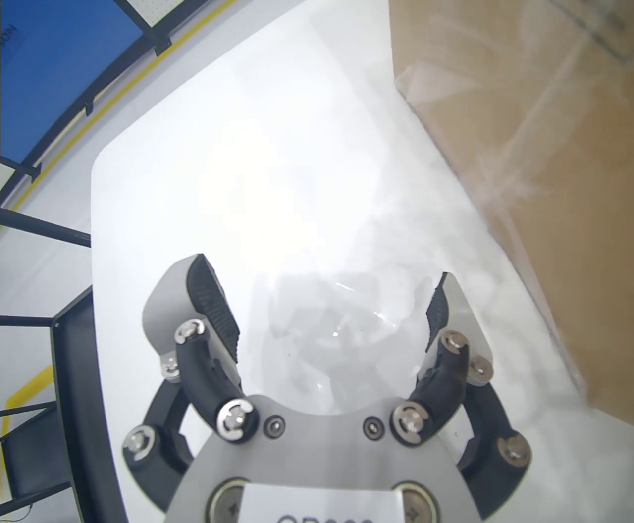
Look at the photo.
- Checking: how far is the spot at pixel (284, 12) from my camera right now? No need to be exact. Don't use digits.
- One hundred twenty-one centimetres
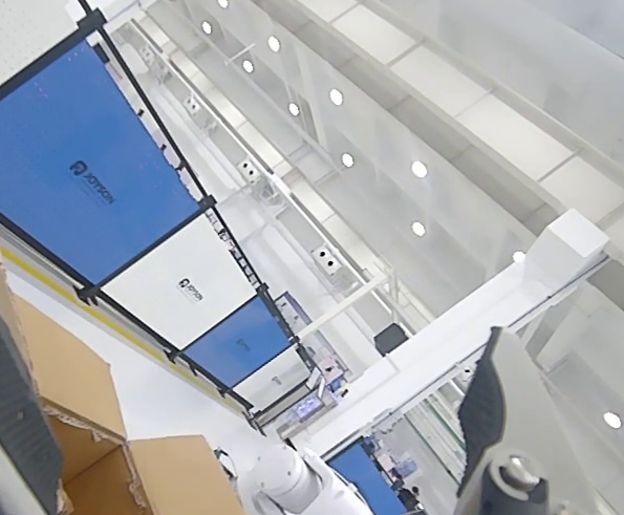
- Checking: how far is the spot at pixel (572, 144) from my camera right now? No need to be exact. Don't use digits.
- Five hundred ninety-five centimetres
